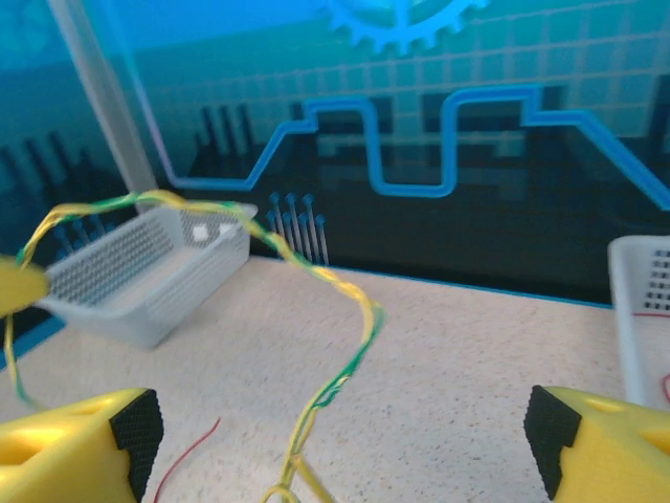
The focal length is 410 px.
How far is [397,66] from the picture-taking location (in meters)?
0.55

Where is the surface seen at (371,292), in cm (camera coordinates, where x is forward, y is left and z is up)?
(67.3, -5.7, -6.1)

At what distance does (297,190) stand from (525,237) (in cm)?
38.2

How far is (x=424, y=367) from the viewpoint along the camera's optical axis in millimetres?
520

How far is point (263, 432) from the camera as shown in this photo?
47.2 cm

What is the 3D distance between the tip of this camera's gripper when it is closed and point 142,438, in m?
0.04

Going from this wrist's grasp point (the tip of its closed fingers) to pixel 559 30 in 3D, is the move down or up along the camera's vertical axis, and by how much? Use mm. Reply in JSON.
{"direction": "up", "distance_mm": 286}

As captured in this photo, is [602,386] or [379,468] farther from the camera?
[602,386]

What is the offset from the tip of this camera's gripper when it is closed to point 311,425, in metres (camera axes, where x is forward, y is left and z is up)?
(0.363, 0.029, -0.155)

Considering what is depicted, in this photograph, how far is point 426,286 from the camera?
0.67 metres

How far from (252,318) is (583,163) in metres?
0.52

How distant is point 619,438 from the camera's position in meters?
0.07

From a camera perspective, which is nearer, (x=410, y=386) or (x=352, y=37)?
(x=410, y=386)

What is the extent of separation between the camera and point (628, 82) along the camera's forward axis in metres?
0.45

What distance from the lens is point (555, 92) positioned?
0.48 meters

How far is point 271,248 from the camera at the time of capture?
0.83 metres

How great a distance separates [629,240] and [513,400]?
0.25 m

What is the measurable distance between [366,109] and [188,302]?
1.367 feet

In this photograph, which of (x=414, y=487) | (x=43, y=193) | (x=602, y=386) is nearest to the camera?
(x=414, y=487)

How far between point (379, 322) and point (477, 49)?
0.38m

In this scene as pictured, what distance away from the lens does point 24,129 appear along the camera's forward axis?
0.70 metres

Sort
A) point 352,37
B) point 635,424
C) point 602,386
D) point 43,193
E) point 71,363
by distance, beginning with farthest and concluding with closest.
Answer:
point 43,193
point 71,363
point 352,37
point 602,386
point 635,424

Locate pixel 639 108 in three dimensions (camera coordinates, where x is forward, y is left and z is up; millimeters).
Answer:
(456, -340, 165)

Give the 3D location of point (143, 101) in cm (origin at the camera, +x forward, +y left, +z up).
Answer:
(79.5, 37.6, 30.2)

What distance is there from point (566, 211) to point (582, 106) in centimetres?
13.5

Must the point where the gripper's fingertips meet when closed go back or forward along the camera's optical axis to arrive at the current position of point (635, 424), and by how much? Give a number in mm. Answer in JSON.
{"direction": "back", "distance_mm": 22}

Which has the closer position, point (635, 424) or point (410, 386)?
point (635, 424)
